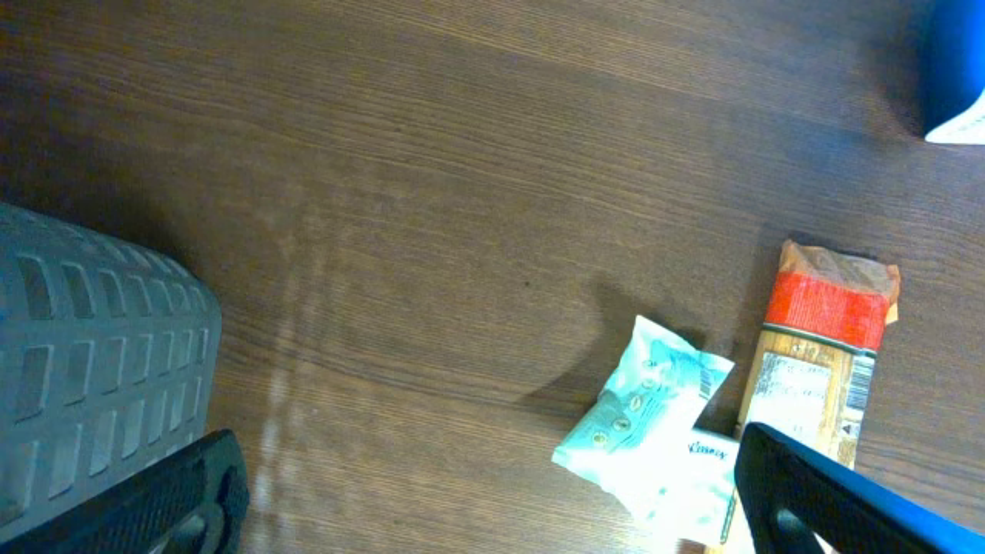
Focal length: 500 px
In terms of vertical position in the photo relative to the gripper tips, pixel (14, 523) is further down.
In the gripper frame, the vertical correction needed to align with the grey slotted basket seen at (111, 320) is 0.044m down.
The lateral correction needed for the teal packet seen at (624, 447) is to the right.
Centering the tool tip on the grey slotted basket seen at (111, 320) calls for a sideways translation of 0.173m to the left.
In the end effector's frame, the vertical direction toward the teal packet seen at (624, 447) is down.
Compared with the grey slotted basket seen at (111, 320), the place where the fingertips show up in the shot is lower.
